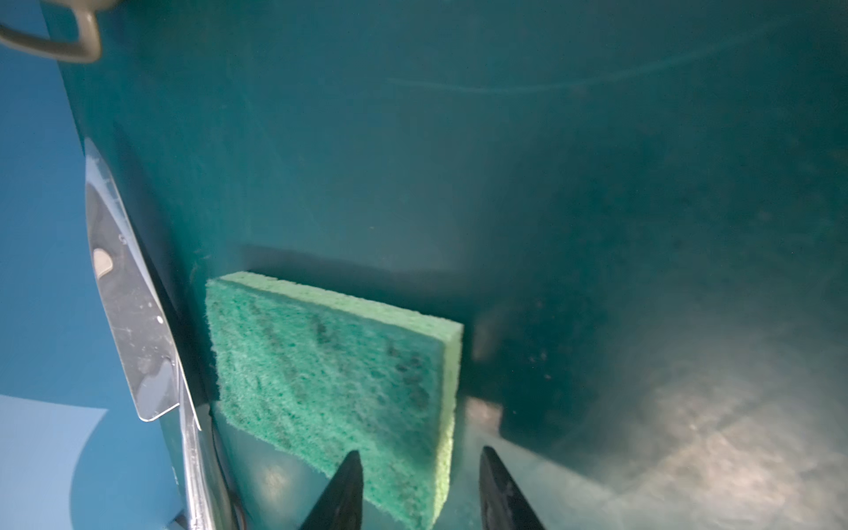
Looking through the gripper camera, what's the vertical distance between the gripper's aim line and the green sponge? 16 millimetres up.
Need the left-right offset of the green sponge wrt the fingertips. 27 millimetres to the left.
